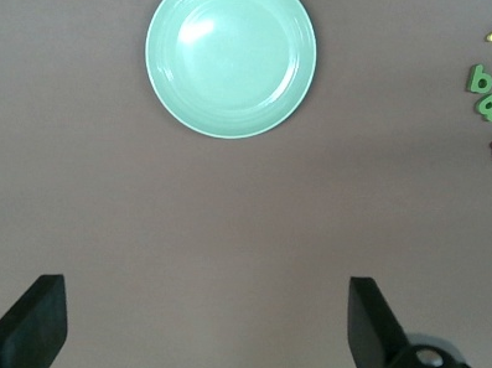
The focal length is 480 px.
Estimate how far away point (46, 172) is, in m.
0.623
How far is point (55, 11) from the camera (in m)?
0.587
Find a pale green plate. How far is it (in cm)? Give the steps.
Pixel: (231, 40)
Endpoints: (146, 52), (315, 52)
Span in the image = 315 - 146 = 169 px
Real span ≈ 19.8 cm
Distance from the camera = focal length * real span / span in the image = 480 * 19.8 / 169 = 56.2 cm
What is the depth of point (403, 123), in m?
0.591
